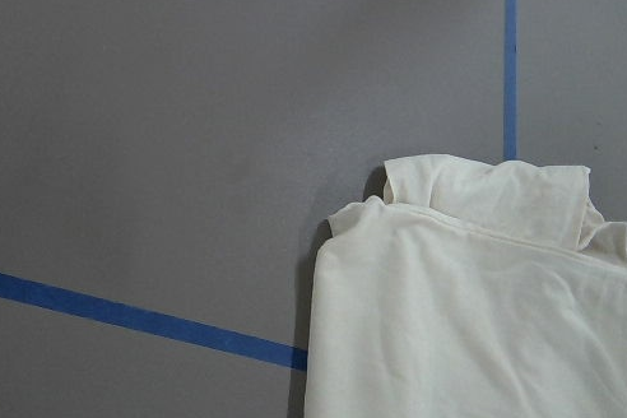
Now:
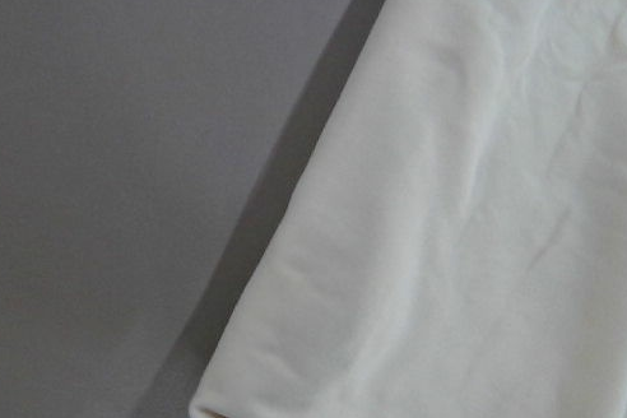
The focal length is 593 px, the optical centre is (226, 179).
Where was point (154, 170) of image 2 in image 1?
out of view
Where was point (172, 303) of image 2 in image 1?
out of view
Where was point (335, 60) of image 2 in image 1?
out of view
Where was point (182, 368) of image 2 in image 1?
out of view
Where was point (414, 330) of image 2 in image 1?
out of view
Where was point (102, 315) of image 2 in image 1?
out of view
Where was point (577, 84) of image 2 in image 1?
out of view
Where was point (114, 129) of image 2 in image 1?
out of view
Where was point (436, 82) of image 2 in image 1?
out of view
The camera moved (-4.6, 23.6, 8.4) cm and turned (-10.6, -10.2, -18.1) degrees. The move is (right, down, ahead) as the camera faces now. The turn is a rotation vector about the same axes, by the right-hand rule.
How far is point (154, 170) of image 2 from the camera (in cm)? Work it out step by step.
Same point in image 1: out of view, so can't triangulate
Estimated depth ≈ 17.5 cm
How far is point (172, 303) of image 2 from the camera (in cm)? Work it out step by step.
Same point in image 1: out of view, so can't triangulate
Estimated depth ≈ 17.4 cm
